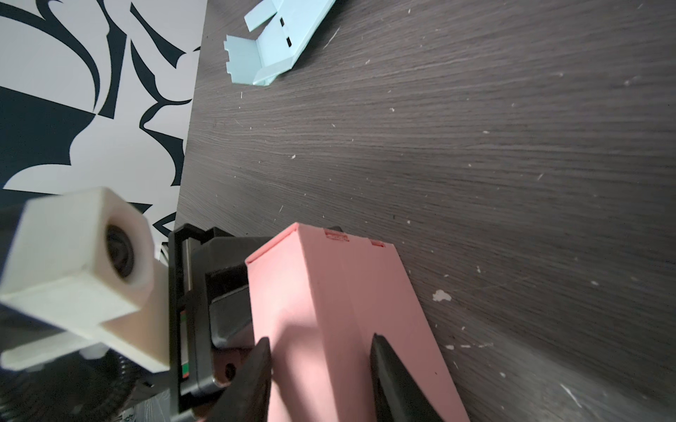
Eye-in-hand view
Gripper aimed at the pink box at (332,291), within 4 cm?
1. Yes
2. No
1
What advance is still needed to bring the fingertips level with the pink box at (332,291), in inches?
0.4 in
